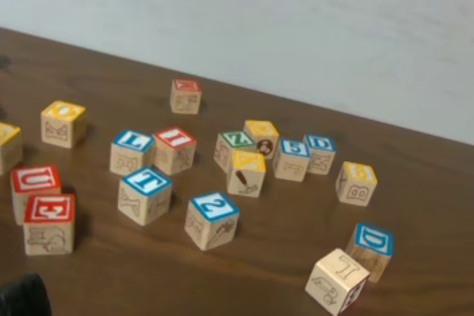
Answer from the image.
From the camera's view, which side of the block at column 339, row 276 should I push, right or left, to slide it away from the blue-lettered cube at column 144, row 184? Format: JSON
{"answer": "left"}
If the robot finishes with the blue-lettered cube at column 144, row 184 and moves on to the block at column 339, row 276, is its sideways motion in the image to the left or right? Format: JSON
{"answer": "right"}
